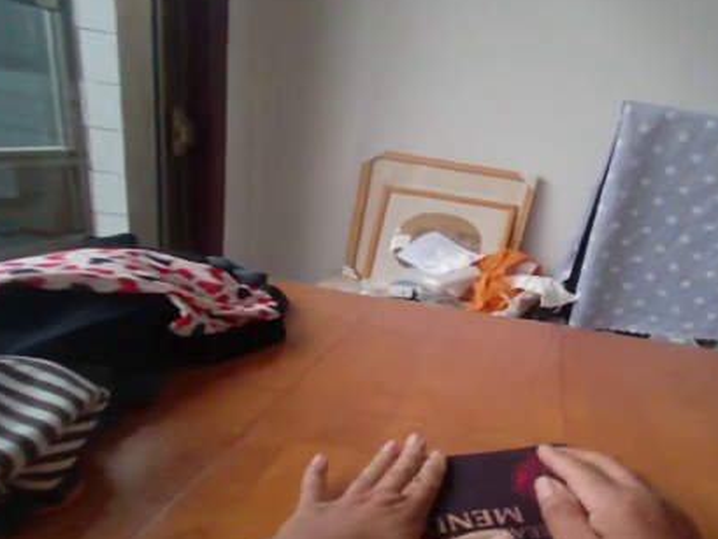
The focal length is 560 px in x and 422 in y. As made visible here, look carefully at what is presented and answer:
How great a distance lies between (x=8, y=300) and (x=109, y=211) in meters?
1.159

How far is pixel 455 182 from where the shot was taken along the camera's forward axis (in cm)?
159.2

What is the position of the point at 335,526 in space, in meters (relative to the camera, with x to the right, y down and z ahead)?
(-0.012, 0.208, 0.345)

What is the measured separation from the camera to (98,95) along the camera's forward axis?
1.553 m

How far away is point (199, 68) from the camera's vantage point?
1411 mm

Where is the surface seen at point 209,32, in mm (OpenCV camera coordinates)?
(-286, -667, 1385)

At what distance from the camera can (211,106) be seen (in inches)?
57.16

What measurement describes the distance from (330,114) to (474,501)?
1.469 m

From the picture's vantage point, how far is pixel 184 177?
4.991ft

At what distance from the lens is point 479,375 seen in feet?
2.177

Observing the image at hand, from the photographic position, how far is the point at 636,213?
1249 mm

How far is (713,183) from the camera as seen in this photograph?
118.0 cm

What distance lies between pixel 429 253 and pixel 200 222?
1.928ft

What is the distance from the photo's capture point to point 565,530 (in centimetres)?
29.2

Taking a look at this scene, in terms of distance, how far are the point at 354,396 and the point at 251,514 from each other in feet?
0.657

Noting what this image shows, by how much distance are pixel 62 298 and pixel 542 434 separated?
49.0 centimetres

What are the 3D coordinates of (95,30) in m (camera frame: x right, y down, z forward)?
(-0.516, -0.665, 1.444)
